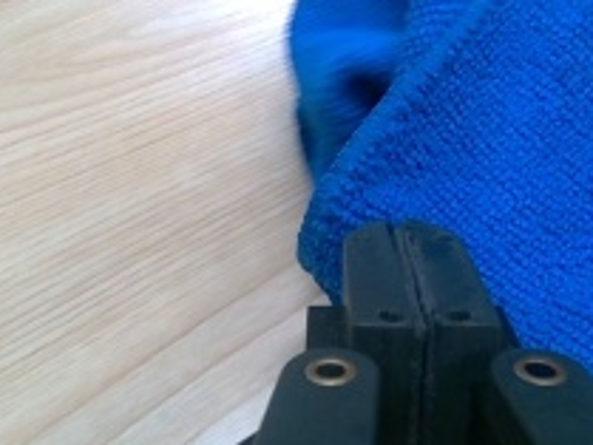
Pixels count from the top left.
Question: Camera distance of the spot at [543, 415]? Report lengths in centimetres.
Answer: 6.2 cm.

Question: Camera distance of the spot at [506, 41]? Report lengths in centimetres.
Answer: 12.6 cm.

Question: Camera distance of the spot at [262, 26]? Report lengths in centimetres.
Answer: 20.2 cm.

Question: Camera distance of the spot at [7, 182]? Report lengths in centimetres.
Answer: 16.7 cm.

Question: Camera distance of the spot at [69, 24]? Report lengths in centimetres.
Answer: 20.5 cm.

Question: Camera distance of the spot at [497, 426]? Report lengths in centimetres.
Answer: 6.8 cm.

